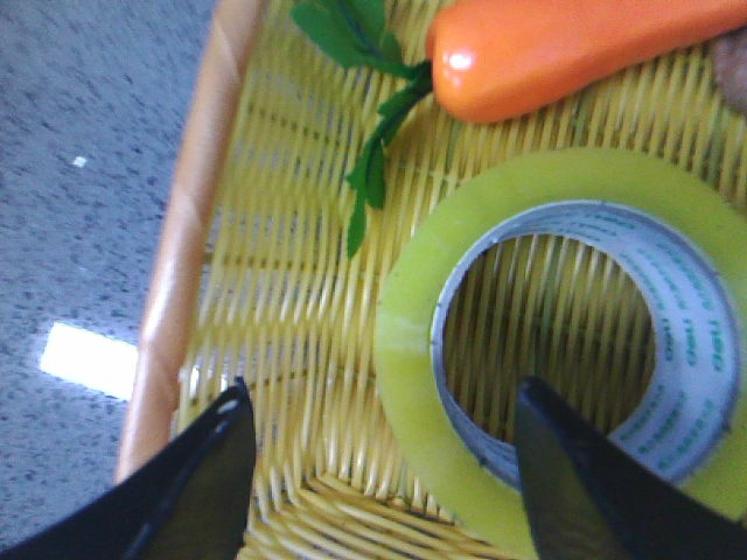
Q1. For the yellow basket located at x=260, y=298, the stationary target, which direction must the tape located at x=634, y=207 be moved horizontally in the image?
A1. Left

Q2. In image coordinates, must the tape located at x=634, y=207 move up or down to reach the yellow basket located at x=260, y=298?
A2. Down

